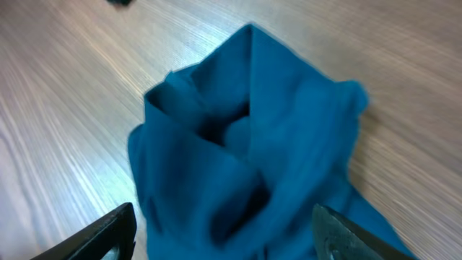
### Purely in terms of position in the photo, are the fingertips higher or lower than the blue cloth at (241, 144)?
lower

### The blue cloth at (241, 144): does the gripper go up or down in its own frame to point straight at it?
down

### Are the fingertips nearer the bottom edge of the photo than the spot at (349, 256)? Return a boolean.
false

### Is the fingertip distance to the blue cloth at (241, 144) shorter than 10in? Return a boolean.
true

